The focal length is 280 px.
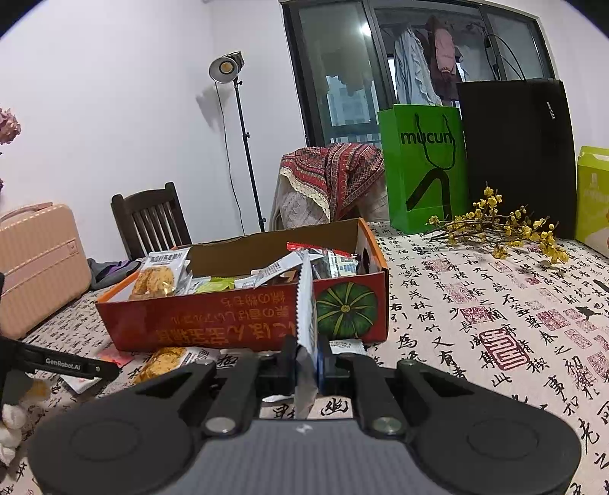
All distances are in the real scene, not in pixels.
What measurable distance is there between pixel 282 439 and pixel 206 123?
1.974 meters

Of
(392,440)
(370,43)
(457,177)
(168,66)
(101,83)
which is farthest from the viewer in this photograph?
(370,43)

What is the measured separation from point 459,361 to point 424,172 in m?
0.430

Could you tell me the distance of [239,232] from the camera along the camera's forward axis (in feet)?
6.745

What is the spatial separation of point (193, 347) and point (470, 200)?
58.8 cm

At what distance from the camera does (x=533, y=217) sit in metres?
0.419

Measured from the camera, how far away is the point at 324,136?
1944 millimetres

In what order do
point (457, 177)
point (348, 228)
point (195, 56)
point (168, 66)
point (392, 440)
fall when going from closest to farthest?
point (392, 440), point (348, 228), point (457, 177), point (168, 66), point (195, 56)

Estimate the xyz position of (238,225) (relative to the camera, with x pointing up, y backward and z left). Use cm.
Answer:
(36.0, -202.2, 49.3)

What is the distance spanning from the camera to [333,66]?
1.684 m

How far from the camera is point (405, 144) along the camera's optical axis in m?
0.488

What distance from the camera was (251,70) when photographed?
154.8 cm

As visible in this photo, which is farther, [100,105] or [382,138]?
[100,105]

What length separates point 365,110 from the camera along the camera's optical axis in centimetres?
183.7

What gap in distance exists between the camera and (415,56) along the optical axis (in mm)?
1853

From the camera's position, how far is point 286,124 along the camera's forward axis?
1.741 meters

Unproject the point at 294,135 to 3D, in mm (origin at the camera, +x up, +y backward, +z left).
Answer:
(956, -1781, 77)

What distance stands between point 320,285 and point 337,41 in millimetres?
2221

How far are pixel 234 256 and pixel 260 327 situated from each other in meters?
0.245

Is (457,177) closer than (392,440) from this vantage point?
No

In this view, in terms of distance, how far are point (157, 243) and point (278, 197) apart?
58.6 centimetres

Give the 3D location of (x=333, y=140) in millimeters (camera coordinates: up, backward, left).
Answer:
(1019, -1969, -209)

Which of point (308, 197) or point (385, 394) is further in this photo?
point (308, 197)
